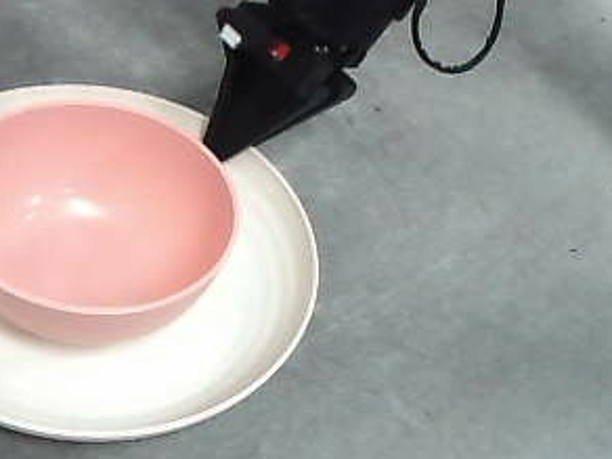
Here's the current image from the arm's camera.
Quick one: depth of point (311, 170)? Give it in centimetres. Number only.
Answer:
54.3
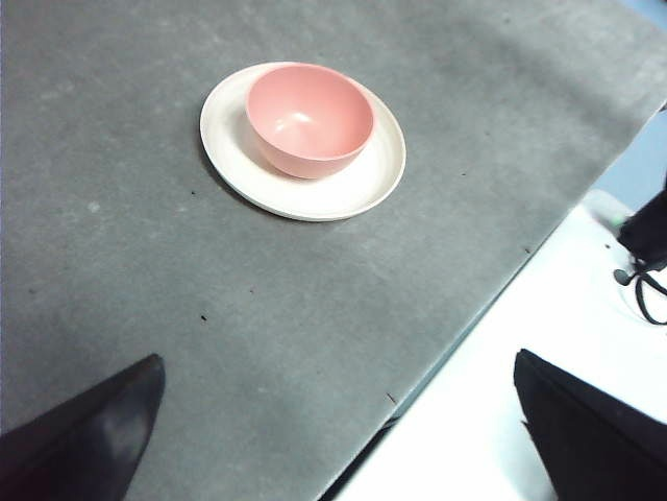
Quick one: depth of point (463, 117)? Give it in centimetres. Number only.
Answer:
57.4
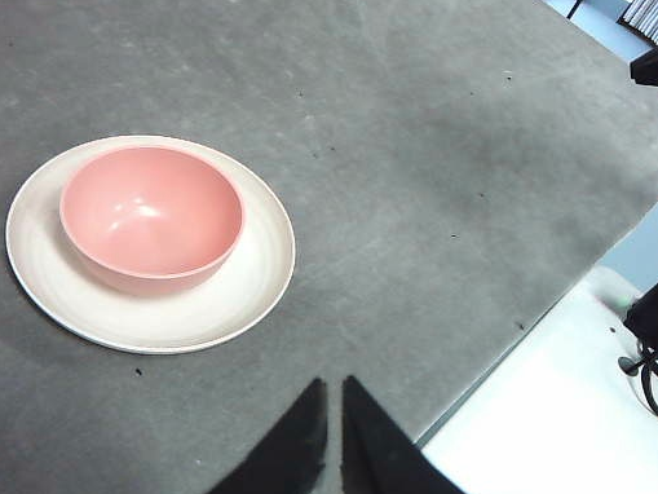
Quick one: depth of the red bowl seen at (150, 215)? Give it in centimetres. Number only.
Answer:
47.1
